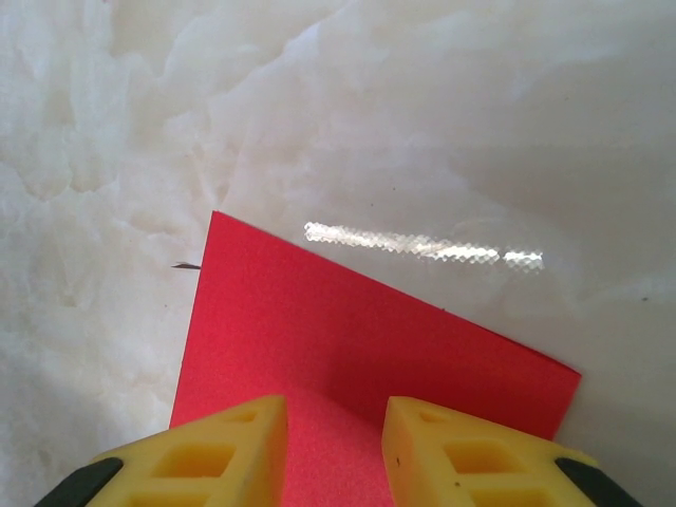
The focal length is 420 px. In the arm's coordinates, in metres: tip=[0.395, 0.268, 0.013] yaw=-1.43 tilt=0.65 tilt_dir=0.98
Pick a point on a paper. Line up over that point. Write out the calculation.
Paper: at (317, 317)
Going straight down, the gripper lands at: (352, 406)
Error right in the image ≈ -0.009 m
Error up in the image ≈ 0.020 m
Image right, in the arm's axes = (cos(yaw), sin(yaw)) = (cos(-1.43), sin(-1.43)) = (0.140, -0.990)
Image up, in the arm's axes = (-sin(yaw), cos(yaw)) = (0.990, 0.140)
Move = error right × image right + error up × image up = -0.009 × (0.140, -0.990) + 0.020 × (0.990, 0.140) = (0.019, 0.012) m
Goal = tip + move = (0.395, 0.268) + (0.019, 0.012) = (0.414, 0.280) m
Length of the move = √(0.019² + 0.012²) = 0.022 m
Lined up already (within 0.02 m)? 0.022 ≥ 0.02, so no
